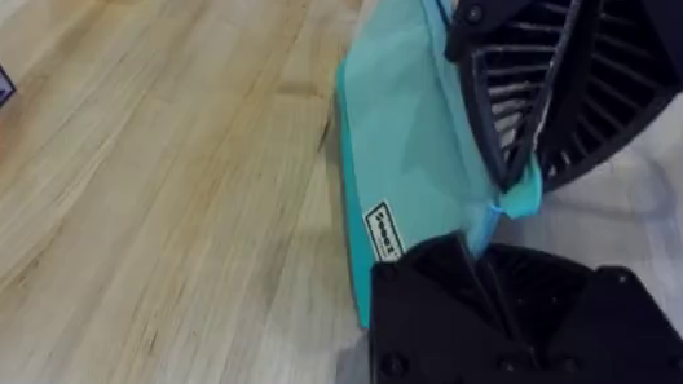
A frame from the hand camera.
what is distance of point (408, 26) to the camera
~0.240 m.
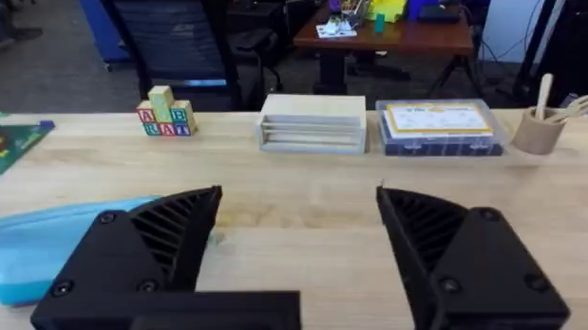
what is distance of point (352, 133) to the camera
~0.607 m.
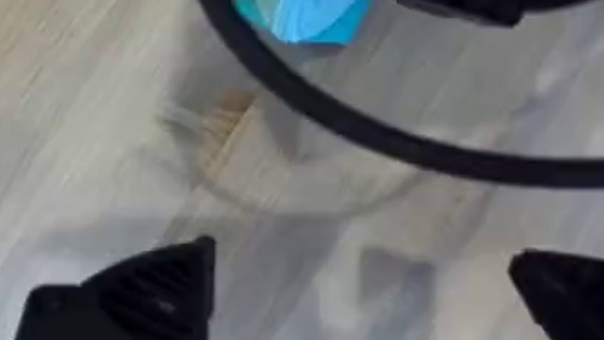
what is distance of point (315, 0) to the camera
~0.377 m.
